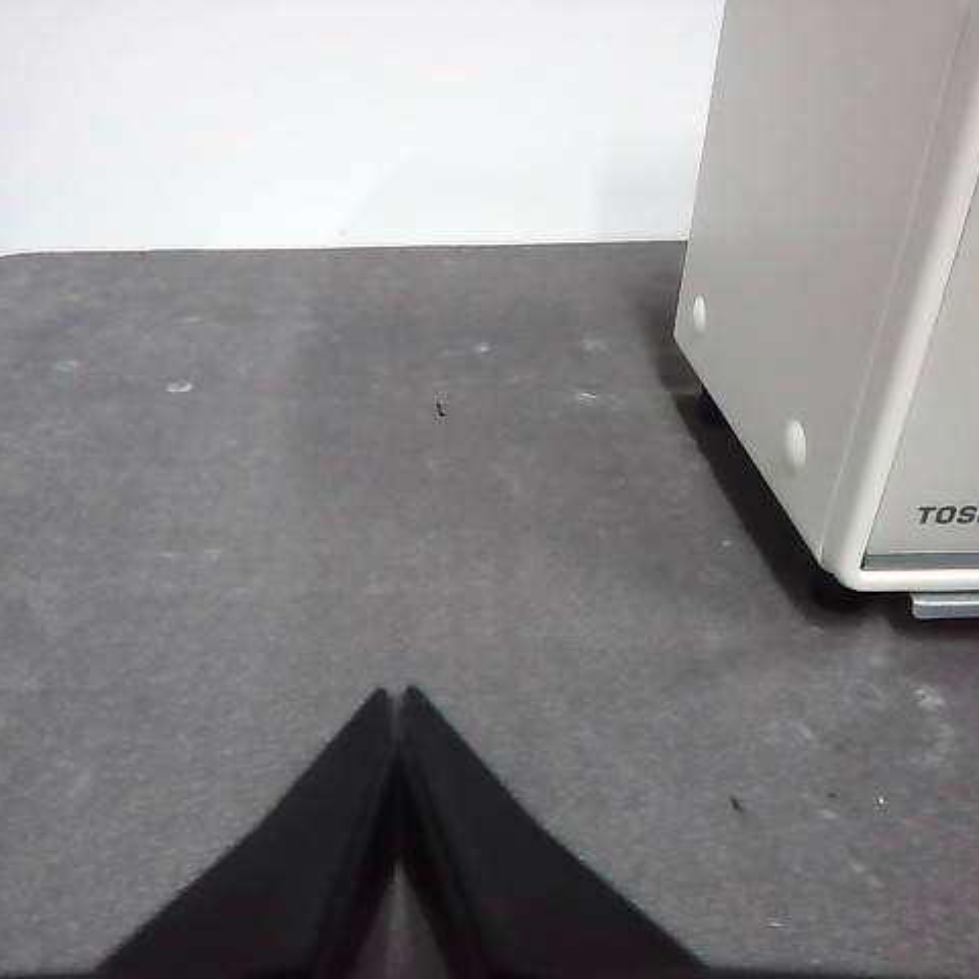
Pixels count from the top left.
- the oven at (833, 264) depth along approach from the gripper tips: 20 cm
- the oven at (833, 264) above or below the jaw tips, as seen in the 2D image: Above
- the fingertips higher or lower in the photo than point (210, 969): Higher
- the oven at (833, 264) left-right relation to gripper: Right
